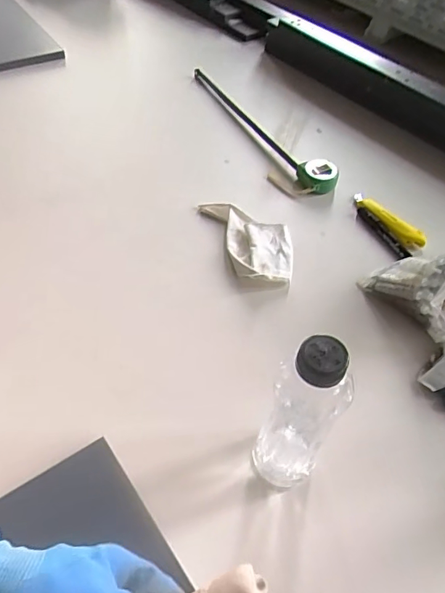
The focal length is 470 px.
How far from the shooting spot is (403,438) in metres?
0.564

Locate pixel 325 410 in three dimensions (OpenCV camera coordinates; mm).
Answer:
(102, 114, 471)

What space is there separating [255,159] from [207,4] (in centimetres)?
72.1

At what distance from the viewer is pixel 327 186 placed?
2.844 feet

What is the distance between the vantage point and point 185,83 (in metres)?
1.102

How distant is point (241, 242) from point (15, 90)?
28.04 inches

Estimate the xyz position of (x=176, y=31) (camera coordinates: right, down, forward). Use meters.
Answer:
(-0.136, -0.784, 1.397)

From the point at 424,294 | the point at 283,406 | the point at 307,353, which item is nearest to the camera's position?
the point at 307,353

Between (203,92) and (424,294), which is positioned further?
(203,92)

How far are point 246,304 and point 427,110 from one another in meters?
0.754

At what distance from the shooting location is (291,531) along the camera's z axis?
0.499m

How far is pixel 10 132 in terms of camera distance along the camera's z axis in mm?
1007

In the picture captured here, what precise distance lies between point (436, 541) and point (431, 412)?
0.161 meters

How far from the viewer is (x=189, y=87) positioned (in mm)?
1086

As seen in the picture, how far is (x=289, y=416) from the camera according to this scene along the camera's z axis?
19.03 inches

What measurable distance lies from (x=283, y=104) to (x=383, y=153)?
9.49 inches

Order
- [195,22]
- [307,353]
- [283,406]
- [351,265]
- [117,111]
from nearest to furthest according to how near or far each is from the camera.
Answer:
[307,353] → [283,406] → [351,265] → [117,111] → [195,22]

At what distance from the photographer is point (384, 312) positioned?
69.4 centimetres

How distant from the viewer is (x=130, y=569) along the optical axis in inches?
11.73

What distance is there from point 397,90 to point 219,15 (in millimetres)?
613

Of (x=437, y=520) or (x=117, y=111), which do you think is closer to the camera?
(x=437, y=520)

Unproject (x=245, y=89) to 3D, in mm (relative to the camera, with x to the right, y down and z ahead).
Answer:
(56, -500, 1137)
